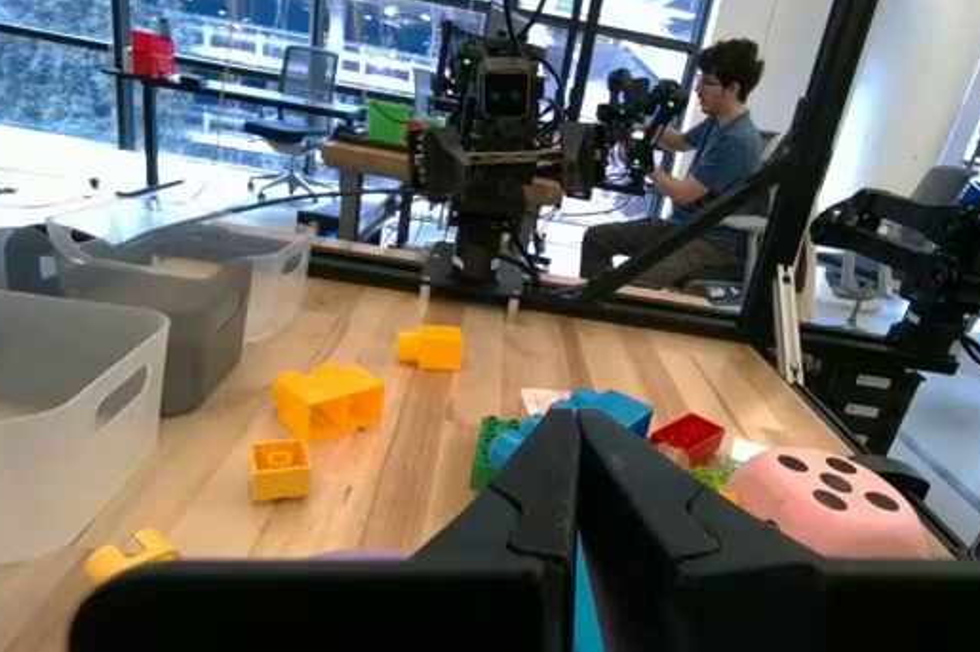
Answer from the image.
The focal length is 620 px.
Input: Does the red brick seen at (x=687, y=440) appear on the left or right relative to the tool tip?
Output: Right.
Input: Which direction, left or right, aligns the end effector with the pink dotted die seen at (x=823, y=506)?
Output: Right.
Input: Seen from my wrist camera, is the pink dotted die seen at (x=823, y=506) above or below my line, and how far, in cm? A rough figure will do. Spell it out.
Output: Thirteen centimetres down.
